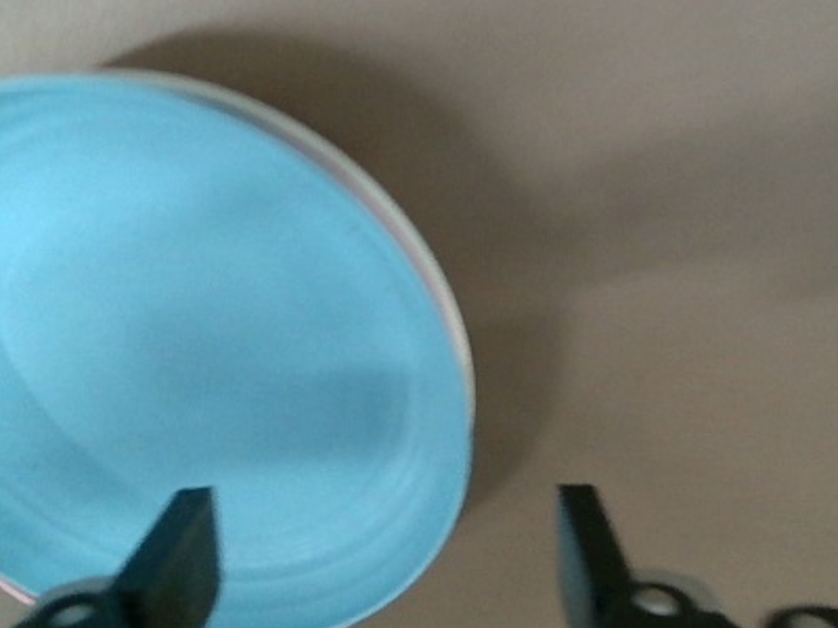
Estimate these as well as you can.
How far must the end effector travel sideways and vertically to aim directly at the light blue plate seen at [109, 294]? (in cm)
9.4 to the left, then 2.5 up
Does the TCP fall short of the light blue plate after 23 cm along its heading? (yes/no)
No
